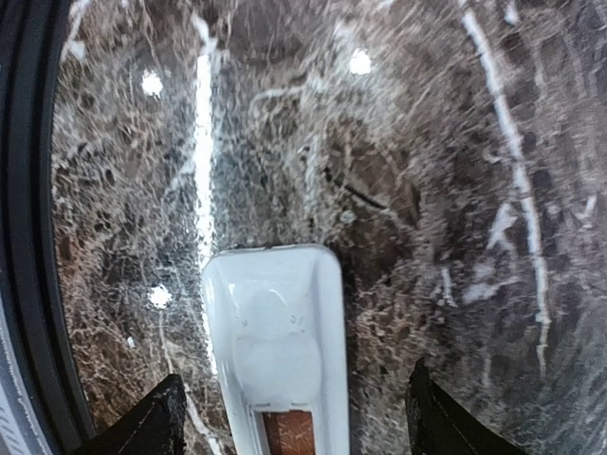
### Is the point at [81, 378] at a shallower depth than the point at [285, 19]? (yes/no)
No.

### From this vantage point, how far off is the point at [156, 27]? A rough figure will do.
5 inches.

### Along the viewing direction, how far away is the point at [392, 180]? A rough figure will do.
5 inches.

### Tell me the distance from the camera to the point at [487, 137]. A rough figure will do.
4 inches.

